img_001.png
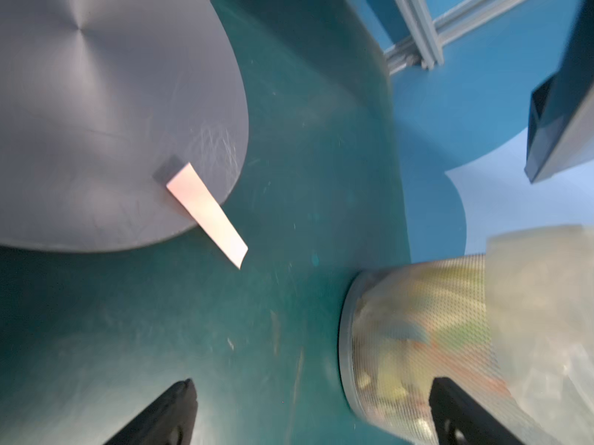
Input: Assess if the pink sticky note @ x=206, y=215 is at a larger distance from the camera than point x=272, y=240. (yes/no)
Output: No
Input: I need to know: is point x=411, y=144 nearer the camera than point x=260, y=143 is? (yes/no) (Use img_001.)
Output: No
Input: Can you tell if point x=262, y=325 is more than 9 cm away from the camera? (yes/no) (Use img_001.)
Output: Yes
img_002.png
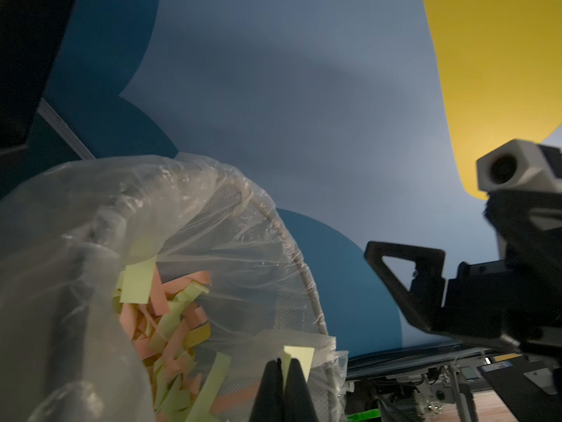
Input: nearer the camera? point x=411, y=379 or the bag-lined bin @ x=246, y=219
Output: bag-lined bin @ x=246, y=219
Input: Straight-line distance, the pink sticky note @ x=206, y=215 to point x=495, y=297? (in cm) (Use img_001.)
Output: 21.6
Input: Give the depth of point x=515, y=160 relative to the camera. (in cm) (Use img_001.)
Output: 43.4
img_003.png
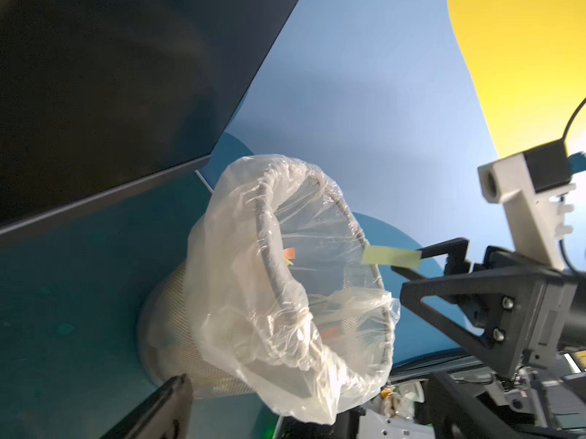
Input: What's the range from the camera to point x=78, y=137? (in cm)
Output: 11.9
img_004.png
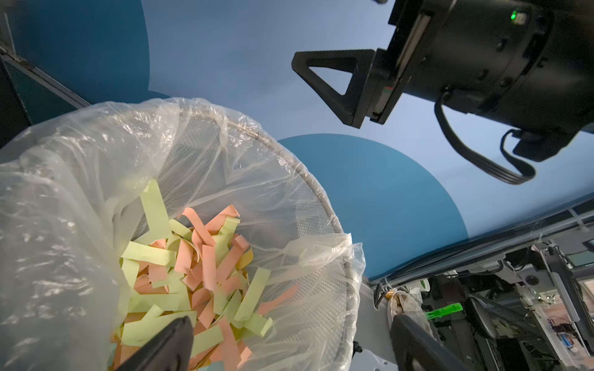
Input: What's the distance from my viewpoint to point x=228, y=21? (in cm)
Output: 31.4
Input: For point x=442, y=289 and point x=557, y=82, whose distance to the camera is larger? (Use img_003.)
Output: point x=557, y=82
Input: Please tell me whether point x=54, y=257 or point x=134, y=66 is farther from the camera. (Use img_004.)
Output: point x=134, y=66
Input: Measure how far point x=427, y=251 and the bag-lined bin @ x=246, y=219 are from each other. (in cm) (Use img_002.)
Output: 16.3
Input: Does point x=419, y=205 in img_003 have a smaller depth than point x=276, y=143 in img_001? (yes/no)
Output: No
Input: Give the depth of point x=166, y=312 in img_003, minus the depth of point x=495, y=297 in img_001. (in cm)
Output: 11.2
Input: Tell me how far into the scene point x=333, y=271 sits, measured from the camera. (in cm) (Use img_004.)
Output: 22.4
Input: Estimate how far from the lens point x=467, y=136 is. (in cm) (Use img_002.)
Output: 34.1
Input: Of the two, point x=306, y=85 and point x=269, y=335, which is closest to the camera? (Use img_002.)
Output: point x=269, y=335
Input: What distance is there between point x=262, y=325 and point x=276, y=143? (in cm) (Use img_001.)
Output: 15.0
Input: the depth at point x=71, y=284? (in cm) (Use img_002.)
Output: 8.1
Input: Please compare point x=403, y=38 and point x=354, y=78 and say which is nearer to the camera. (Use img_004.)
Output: point x=403, y=38
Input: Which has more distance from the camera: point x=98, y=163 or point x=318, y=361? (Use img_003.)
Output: point x=318, y=361
